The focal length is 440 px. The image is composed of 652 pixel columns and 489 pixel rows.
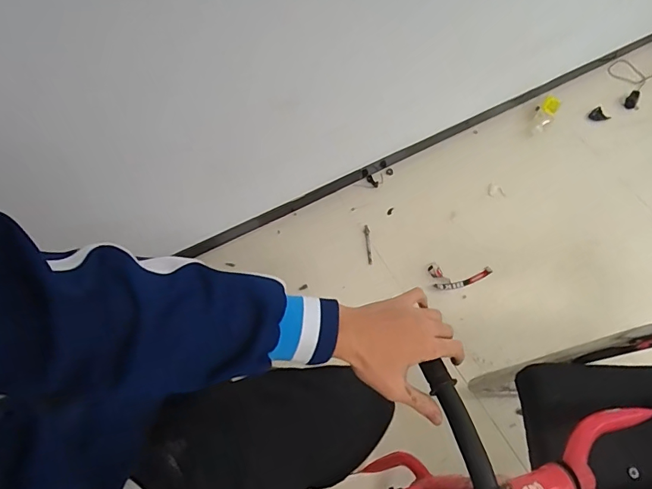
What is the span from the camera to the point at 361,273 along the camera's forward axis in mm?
1134

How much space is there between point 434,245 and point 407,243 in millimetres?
75

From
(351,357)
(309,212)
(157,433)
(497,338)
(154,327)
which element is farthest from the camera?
(309,212)

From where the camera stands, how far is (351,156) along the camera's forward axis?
43.44 inches

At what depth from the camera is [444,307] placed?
1099mm

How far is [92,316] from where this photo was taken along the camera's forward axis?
1.127 ft

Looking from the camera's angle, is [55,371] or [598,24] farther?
[598,24]

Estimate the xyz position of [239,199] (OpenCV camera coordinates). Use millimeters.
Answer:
(-186, -99, 989)

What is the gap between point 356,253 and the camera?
1.155 m

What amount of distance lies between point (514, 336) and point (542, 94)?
2.749 feet

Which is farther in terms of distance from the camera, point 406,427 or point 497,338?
point 497,338

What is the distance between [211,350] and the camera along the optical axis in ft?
1.269

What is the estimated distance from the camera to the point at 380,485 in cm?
90.1

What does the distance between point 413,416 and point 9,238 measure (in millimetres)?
841

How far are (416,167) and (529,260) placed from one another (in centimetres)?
41.8

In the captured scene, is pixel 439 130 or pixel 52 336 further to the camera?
pixel 439 130

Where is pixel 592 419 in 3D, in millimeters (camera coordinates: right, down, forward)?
(327, 215, 511)

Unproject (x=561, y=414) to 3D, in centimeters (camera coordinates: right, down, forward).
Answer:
(31.3, 22.5, 55.8)

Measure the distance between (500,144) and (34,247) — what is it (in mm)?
1275

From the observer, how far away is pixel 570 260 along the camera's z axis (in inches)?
44.82

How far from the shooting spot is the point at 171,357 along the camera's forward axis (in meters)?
0.378

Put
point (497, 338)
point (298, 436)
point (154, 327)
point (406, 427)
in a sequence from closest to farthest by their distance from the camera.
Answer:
point (154, 327) < point (298, 436) < point (406, 427) < point (497, 338)

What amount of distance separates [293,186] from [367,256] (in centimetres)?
26.3
